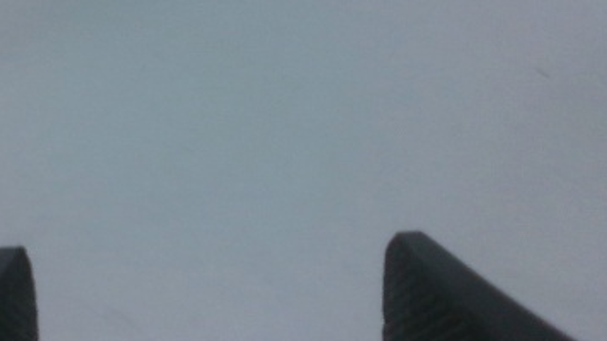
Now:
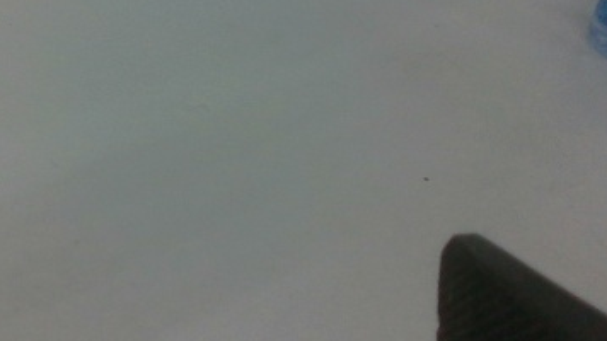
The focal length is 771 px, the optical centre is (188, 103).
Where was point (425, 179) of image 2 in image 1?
[579, 78]
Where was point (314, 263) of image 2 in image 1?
[457, 182]
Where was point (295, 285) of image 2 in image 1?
[438, 208]
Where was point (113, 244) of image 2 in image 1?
[249, 157]
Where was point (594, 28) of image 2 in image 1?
out of view
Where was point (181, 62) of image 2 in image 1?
out of view
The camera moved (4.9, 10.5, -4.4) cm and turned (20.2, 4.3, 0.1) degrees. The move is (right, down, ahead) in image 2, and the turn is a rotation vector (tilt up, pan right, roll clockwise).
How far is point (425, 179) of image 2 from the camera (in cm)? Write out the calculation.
In image 1: (579, 78)
Lens distortion: small
Corrected for the turn = (579, 78) rotated by (-20.2, -4.3, -0.1) degrees = (526, 354)
Disparity in y = 354 - 179 = 175 px
Pixels from centre = 354 - 103 = 251 px
Depth = (focal length × move down - pixels from centre × move ahead) / disparity = (771 × 10.5 - 251 × (-4.4)) / 175 = (8095.5 - (-1104.4)) / 175 = 9199.9 / 175 = 52.6 cm
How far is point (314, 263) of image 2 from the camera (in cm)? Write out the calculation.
In image 1: (457, 182)
Lens distortion: small
Corrected for the turn = (457, 182) rotated by (-20.2, -4.3, -0.1) degrees = (418, 474)
Disparity in y = 474 - 263 = 211 px
Pixels from centre = 474 - 103 = 371 px
Depth = (focal length × move down - pixels from centre × move ahead) / disparity = (771 × 10.5 - 371 × (-4.4)) / 211 = (8095.5 - (-1632.4)) / 211 = 9727.9 / 211 = 46.1 cm
